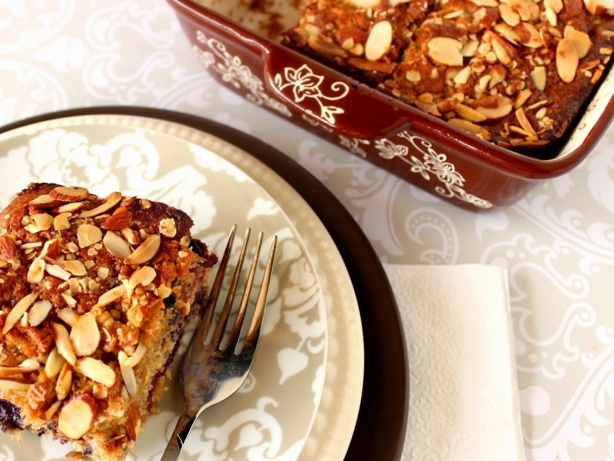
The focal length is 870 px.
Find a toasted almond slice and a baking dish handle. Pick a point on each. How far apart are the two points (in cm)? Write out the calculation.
Toasted almond slice: at (3, 385), depth ≈ 31.6 cm
Baking dish handle: at (329, 97), depth ≈ 37.8 cm
Offset in the image plane ≈ 17.1 cm
Depth offset = 37.8 − 31.6 = 6.2 cm
Distance = √(offset in the image plane² + depth offset²) = √(17.1² + 6.2²) = 18.2 cm
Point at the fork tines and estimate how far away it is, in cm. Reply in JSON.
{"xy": [230, 298], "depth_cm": 36.4}
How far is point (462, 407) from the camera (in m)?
0.376
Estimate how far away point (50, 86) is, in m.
0.480
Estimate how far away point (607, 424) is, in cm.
38.7
